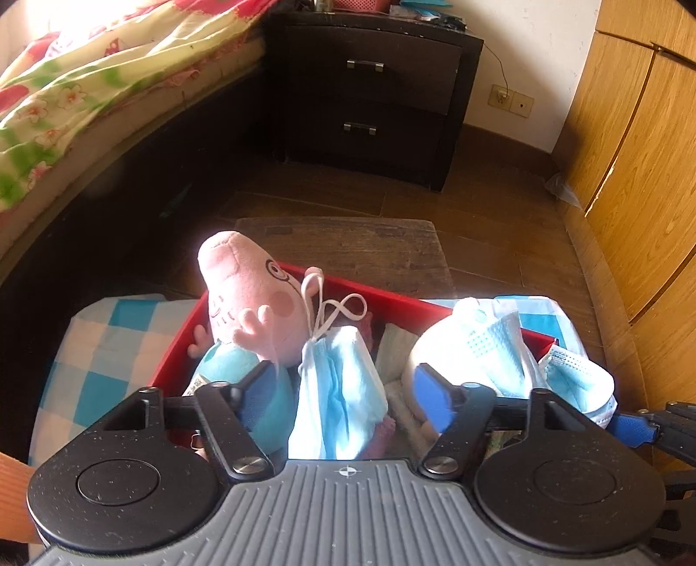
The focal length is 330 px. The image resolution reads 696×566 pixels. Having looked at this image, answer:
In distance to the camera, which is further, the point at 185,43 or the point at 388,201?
the point at 388,201

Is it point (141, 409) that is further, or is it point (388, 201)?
point (388, 201)

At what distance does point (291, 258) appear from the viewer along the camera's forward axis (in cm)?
36.0

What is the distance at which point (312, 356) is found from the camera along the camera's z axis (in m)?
0.18

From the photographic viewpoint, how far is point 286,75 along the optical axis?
2.302 ft

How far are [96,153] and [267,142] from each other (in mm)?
647

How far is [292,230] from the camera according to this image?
0.39 metres

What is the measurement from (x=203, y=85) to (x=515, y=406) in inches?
27.06

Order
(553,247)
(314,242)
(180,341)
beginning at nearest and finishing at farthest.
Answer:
(180,341) → (314,242) → (553,247)

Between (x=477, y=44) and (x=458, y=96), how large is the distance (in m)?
0.15

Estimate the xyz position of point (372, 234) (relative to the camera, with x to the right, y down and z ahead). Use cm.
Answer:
(3.0, -7.5, 39.5)

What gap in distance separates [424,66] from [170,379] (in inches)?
30.97

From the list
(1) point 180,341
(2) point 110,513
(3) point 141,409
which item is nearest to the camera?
(2) point 110,513

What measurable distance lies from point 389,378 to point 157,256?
2.095 feet

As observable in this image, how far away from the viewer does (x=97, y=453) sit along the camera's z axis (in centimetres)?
5.1

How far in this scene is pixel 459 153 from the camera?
3.500 feet

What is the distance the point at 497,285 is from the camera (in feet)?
2.26

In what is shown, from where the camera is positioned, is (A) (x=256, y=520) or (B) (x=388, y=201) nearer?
(A) (x=256, y=520)

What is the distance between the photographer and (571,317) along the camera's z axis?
0.65m

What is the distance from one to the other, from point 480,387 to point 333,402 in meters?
0.09

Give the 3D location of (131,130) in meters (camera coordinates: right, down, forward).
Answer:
(-0.334, -0.253, 0.371)

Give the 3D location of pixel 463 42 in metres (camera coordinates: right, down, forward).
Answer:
(0.264, -0.577, 0.541)

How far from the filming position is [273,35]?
61.6 cm
